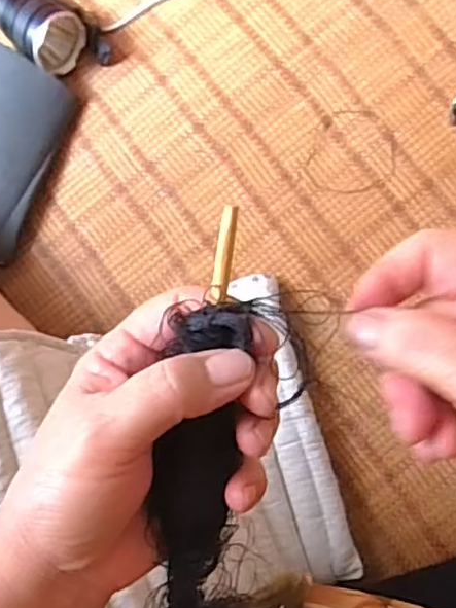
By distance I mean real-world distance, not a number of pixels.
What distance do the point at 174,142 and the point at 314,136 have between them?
107 millimetres

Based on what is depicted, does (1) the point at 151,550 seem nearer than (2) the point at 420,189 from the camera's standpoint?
Yes

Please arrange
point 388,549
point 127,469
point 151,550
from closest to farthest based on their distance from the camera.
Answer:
point 127,469 < point 151,550 < point 388,549

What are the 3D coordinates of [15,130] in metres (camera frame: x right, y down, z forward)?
(-0.163, -0.131, 0.532)

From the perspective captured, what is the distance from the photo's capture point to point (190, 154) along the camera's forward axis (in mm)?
535

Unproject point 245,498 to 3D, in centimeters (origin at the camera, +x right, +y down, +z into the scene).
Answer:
(0.6, 6.9, 23.2)

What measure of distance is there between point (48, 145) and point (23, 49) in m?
0.07

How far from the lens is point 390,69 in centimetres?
53.6

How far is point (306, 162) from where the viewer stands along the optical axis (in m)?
0.53

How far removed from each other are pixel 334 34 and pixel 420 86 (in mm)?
77

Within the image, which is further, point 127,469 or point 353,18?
point 353,18

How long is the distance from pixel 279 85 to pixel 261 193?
0.280ft

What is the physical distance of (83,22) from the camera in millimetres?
552

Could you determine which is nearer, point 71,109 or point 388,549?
point 388,549

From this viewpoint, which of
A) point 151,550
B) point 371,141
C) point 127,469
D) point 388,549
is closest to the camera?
point 127,469

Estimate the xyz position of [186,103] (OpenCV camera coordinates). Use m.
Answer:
(-0.032, -0.152, 0.544)

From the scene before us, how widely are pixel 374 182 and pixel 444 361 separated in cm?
32.6

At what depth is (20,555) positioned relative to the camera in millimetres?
223

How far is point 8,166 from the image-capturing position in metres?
0.53

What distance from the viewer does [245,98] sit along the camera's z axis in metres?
0.54

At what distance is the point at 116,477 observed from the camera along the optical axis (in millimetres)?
216

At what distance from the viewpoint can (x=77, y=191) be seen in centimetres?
53.8

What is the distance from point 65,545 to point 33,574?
1.9 centimetres
